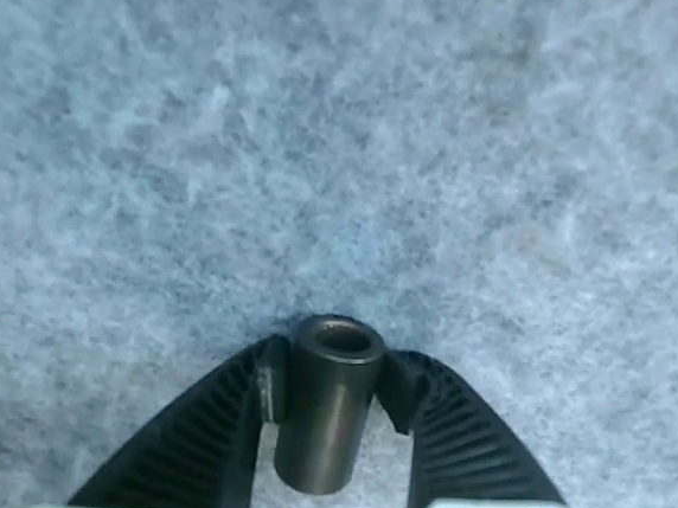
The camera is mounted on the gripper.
<question>Please compare pixel (458,79) and the dark sleeve @ (325,405) and say which is nearer to the camera.</question>
<answer>pixel (458,79)</answer>
<question>What is the distance between the camera and pixel (596,307)? (in cm) Leave out the unit.</question>
<answer>10.2</answer>
<question>Let me know how far beyond pixel (94,57) pixel (210,333) sits along the viewing direction. (in cm) Leave out the unit.</question>
<answer>2.1</answer>
<question>How far does pixel (165,317) lie from the point of view of this shot? (in cm) Leave out the unit.</question>
<answer>10.8</answer>
